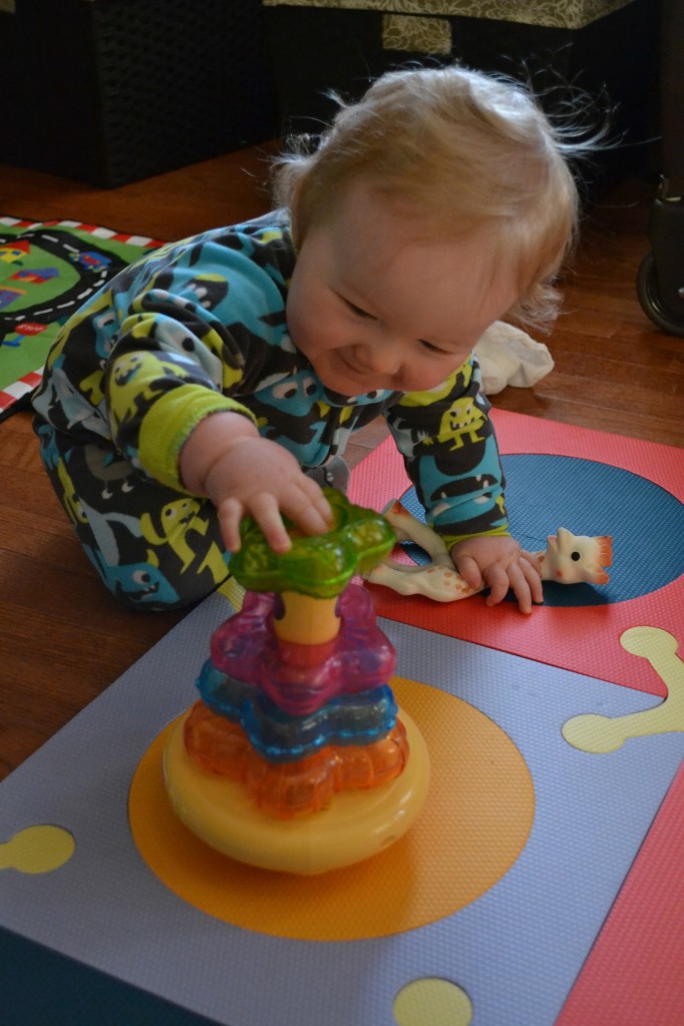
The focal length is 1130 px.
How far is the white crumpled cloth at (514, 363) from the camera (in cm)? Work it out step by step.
Edge pixels: (476, 358), (553, 358)
Real size ≈ 9.5 cm
Apparent size = 553 − 476 = 77 px
Depth = focal length × real size ÷ apparent size = 1130 × 9.5 ÷ 77 = 139.4 cm
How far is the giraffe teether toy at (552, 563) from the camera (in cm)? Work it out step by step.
Edge pixels: (384, 518), (611, 557)
Real size ≈ 20.7 cm
Apparent size = √((611 − 384)² + (557 − 518)²) = 230 px
Depth = focal length × real size ÷ apparent size = 1130 × 20.7 ÷ 230 = 101.7 cm
